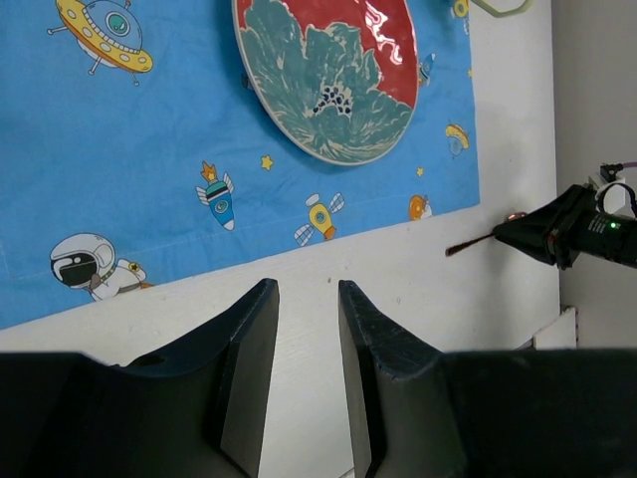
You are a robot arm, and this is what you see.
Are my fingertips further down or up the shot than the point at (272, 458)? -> In the shot, the fingertips appear further up.
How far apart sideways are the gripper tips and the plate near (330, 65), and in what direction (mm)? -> 16 mm right to line up with the plate.
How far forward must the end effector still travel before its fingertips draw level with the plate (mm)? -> Looks like 272 mm.
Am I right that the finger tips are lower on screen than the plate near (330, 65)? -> Yes.
